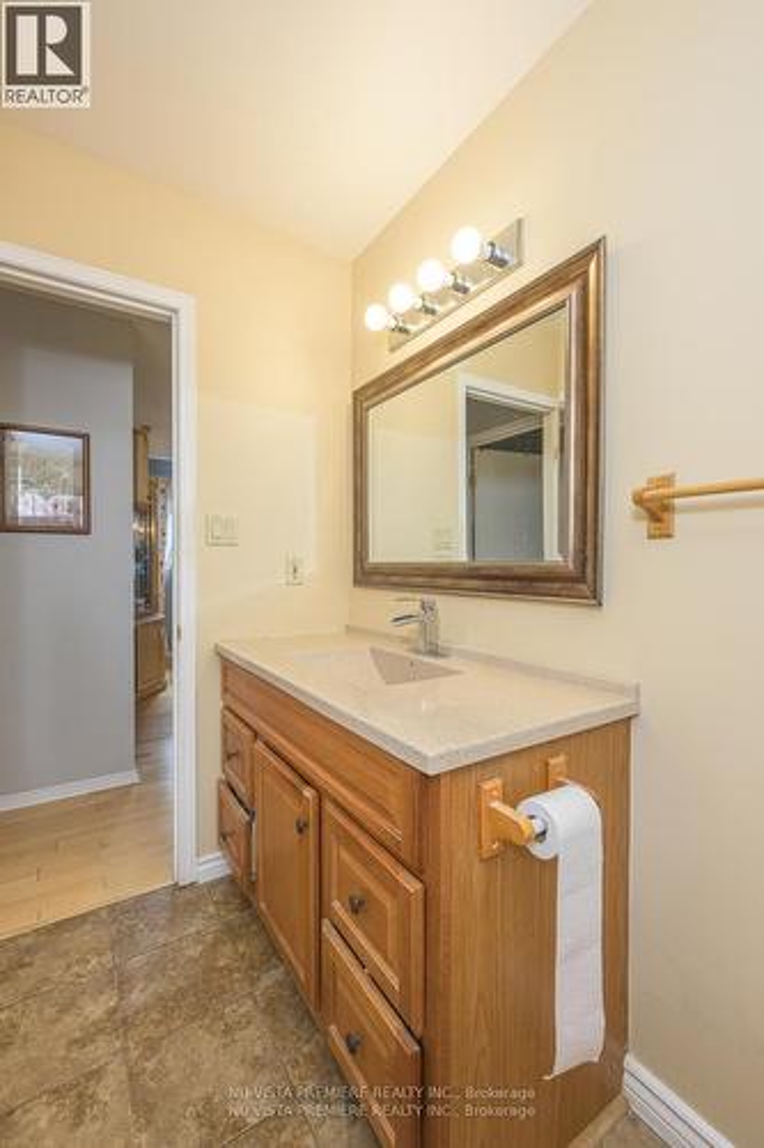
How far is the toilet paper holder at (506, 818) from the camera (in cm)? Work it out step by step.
Edge pixels: (562, 755), (482, 858)
Physical span: about 20.9 cm
Span in the image = sqrt((562 - 482)^2 + (858 - 755)^2) = 130 px
Focal length: about 490 px
Distance = focal length * physical span / span in the image = 490 * 20.9 / 130 = 78.8 cm
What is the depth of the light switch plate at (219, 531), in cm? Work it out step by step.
Edge pixels: (204, 530), (238, 530)
Physical span: about 12.5 cm
Span in the image = 238 - 204 = 34 px
Distance = focal length * physical span / span in the image = 490 * 12.5 / 34 = 180.1 cm
